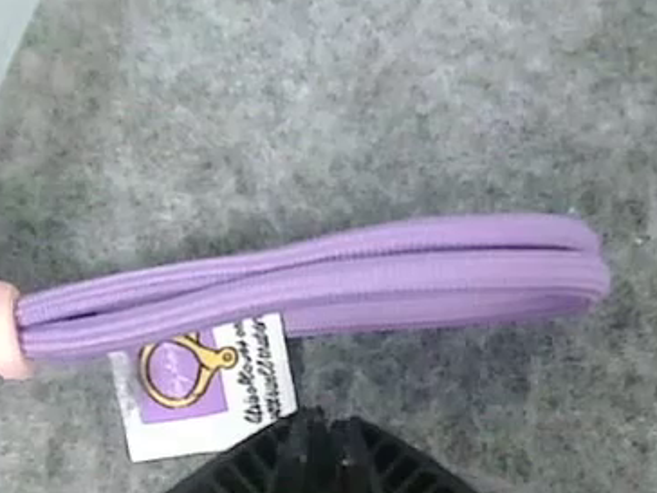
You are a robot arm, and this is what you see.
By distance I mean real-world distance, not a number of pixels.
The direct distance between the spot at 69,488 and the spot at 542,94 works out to 4 in.
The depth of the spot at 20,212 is 6 in.
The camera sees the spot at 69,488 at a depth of 5 in.
